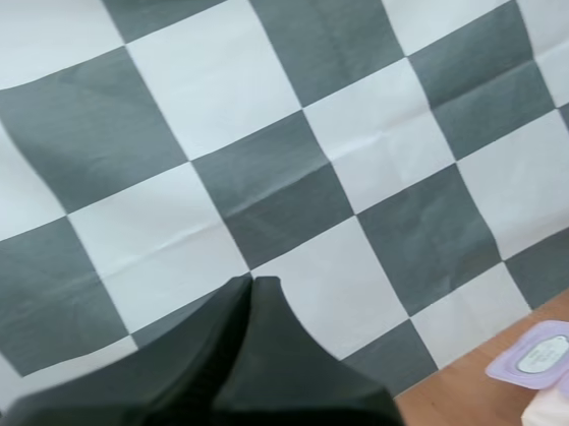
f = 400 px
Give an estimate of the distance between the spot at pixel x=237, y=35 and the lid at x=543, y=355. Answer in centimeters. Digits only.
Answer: 48.6
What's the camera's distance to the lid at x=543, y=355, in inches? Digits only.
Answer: 14.2
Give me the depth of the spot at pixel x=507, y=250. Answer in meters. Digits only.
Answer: 0.526
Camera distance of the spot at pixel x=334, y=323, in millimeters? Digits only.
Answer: 507
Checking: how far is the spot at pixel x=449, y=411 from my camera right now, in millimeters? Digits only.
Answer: 436
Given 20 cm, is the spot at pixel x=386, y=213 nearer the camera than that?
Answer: no
